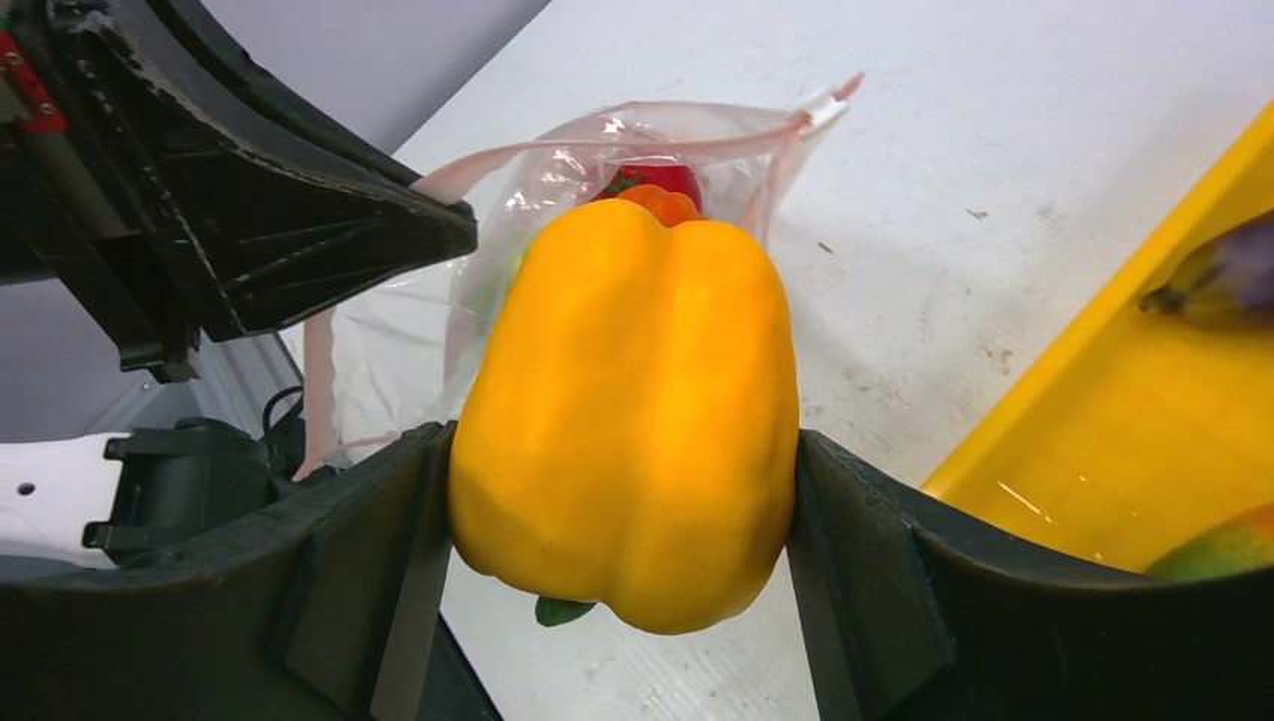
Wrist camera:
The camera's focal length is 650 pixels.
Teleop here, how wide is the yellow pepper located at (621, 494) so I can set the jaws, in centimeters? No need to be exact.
6 centimeters
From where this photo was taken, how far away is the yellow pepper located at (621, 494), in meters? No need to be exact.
0.12 meters
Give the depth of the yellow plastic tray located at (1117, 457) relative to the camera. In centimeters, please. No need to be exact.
32 centimeters
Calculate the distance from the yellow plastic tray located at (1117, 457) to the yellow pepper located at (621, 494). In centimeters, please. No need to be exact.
32 centimeters
